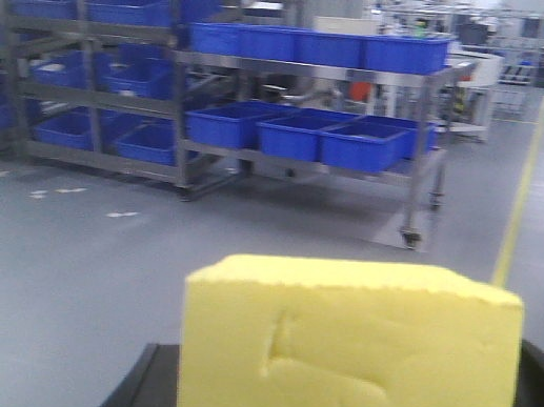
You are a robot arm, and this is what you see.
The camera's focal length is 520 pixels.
Quick check: how far is the yellow foam block seen at (344, 383) from the deep blue bin seen at (333, 49)?
Answer: Around 8.3 feet.
Width of the deep blue bin seen at (333, 49) please.
Answer: 0.4 feet
Ranking the deep blue bin seen at (333, 49) and the yellow foam block by distance from the camera, which comes out farther?
Answer: Probably the deep blue bin.
